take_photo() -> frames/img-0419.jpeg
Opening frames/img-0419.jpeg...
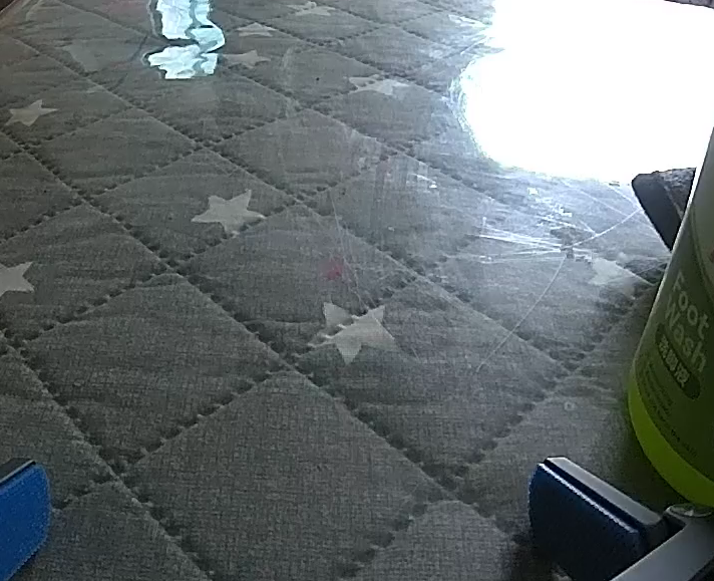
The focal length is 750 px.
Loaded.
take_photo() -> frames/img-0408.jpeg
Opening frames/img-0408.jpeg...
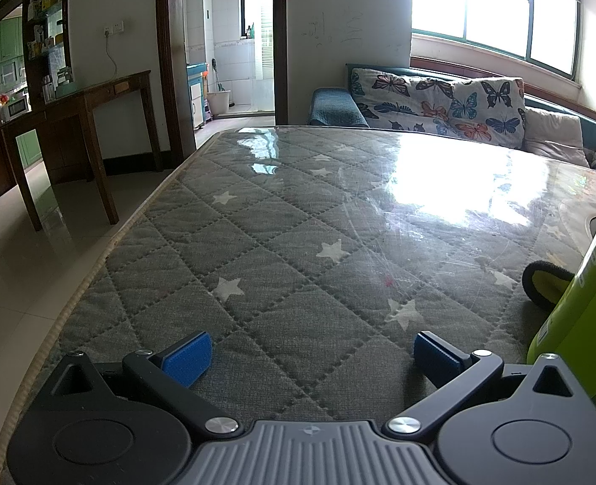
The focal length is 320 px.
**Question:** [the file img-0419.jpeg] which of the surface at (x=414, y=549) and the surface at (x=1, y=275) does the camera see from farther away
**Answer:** The surface at (x=1, y=275)

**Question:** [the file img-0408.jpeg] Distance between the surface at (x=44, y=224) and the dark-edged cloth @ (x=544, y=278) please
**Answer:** 2433 millimeters

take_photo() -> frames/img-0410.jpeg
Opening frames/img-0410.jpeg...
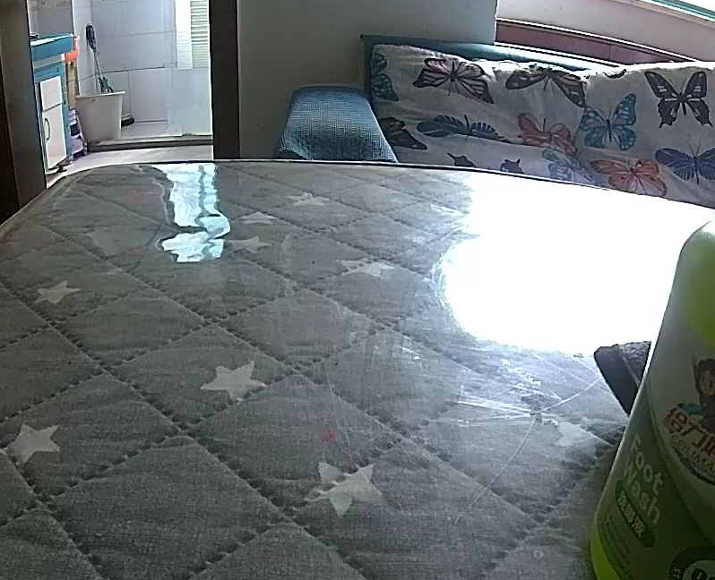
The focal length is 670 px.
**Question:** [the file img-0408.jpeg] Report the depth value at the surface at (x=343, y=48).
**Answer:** 1639 millimeters

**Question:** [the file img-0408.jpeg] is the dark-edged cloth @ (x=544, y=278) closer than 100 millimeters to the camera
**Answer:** No

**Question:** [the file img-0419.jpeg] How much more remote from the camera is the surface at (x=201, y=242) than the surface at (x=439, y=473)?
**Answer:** 64 millimeters

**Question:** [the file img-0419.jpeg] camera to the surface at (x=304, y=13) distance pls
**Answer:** 419 millimeters

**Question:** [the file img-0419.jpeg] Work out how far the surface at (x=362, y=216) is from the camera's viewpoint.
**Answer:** 245 millimeters

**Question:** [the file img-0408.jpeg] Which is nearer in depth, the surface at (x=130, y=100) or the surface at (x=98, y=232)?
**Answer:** The surface at (x=98, y=232)

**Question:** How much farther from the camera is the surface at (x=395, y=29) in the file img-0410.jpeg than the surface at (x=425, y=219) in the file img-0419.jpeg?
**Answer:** 1735 millimeters

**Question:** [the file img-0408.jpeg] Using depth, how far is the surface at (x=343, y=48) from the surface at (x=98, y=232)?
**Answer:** 1791 millimeters

